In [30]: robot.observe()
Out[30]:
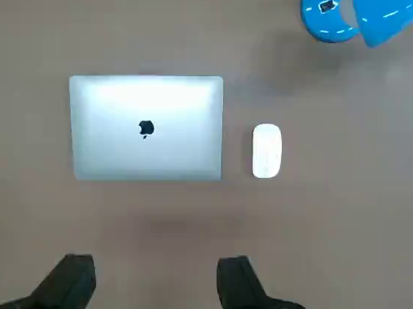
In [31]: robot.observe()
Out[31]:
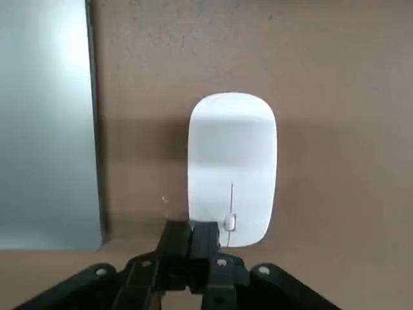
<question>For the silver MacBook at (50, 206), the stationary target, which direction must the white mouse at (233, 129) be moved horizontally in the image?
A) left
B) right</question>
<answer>A</answer>
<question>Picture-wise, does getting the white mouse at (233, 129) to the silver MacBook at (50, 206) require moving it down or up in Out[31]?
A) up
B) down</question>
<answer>B</answer>
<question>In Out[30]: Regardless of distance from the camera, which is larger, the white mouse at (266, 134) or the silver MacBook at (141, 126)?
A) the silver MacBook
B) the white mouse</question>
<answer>A</answer>
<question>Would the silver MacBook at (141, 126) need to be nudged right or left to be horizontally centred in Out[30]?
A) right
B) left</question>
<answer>A</answer>
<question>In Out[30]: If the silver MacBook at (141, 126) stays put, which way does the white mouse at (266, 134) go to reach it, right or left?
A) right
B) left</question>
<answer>B</answer>
